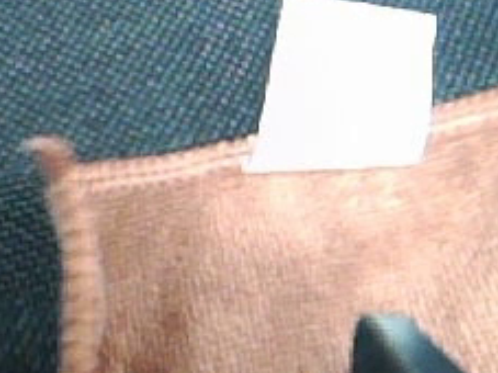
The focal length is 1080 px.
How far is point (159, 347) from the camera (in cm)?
15.9
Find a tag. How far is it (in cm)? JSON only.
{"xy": [345, 84], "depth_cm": 18.5}
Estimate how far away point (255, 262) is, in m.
0.168
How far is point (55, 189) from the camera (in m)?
0.171
